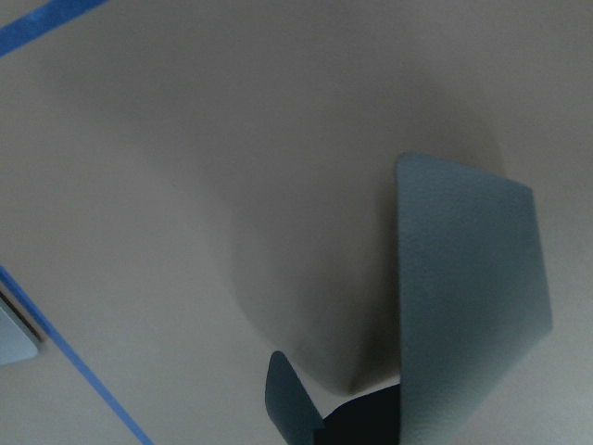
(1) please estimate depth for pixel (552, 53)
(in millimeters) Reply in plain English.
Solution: As far as I can tell, pixel (552, 53) is 182 mm from the camera.
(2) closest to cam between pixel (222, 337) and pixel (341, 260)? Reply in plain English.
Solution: Of the two, pixel (222, 337) and pixel (341, 260), the one nearest the camera is pixel (341, 260).
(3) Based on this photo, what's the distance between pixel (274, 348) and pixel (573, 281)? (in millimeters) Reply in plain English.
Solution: The direct distance between pixel (274, 348) and pixel (573, 281) works out to 183 mm.
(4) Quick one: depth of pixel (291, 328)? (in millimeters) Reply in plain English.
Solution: From where the picture was taken, pixel (291, 328) is about 276 mm away.
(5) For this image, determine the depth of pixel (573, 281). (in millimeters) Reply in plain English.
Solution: Looking through the camera, pixel (573, 281) is about 237 mm away.
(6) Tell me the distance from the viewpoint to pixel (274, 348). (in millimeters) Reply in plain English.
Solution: In this image, the depth of pixel (274, 348) is roughly 286 mm.
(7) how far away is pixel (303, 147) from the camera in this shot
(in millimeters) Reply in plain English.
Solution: Measured from the camera, pixel (303, 147) is 214 mm away.
